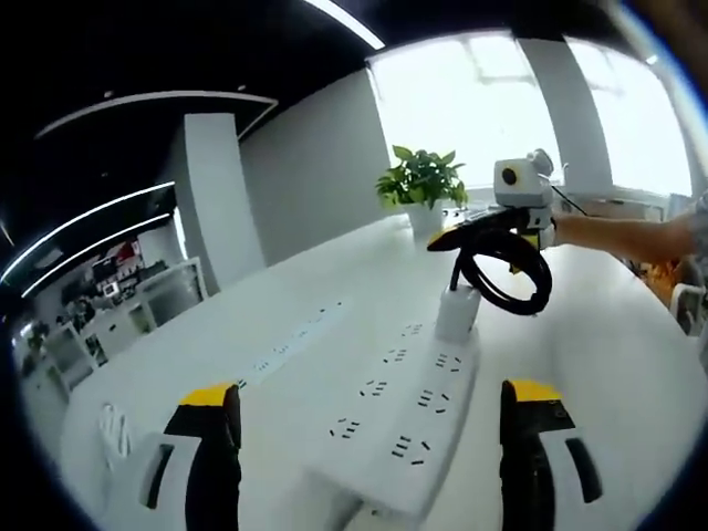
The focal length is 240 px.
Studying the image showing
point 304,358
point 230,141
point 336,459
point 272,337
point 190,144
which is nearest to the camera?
point 336,459

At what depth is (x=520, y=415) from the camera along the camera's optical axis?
6.6cm

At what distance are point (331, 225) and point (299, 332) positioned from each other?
2552 mm

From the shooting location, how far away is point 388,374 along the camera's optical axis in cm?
18.7

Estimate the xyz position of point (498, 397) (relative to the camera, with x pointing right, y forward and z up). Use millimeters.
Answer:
(116, 161, -103)

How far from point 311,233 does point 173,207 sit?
3854 millimetres

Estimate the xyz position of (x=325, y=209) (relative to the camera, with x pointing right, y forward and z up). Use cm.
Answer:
(-47.5, 272.6, 84.2)

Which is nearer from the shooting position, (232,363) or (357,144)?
(232,363)

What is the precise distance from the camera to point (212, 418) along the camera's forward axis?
65 millimetres

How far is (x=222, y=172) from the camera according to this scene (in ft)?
7.047

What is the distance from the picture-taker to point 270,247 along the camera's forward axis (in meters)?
3.434

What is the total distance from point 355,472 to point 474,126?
2.445 metres

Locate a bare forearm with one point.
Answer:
(620, 236)

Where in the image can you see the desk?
(620,332)

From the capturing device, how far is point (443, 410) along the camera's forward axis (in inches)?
5.61

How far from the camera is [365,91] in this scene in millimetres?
1916

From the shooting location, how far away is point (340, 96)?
2.045 m

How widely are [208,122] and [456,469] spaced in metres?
3.235

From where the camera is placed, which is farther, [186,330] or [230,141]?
[230,141]
